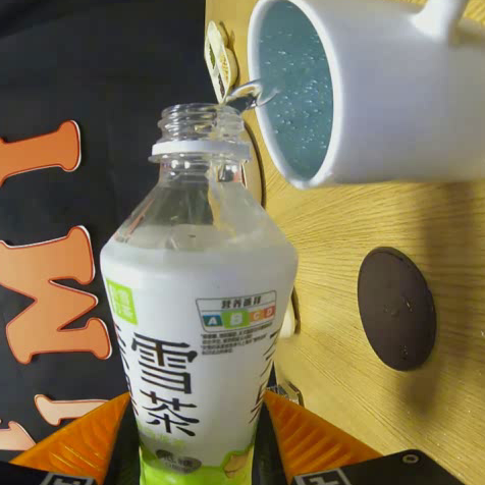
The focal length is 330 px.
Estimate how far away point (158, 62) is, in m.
0.798
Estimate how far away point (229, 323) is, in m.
0.082
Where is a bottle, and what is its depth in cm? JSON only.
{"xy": [198, 321], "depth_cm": 8.0}
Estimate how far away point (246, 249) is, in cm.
8.1
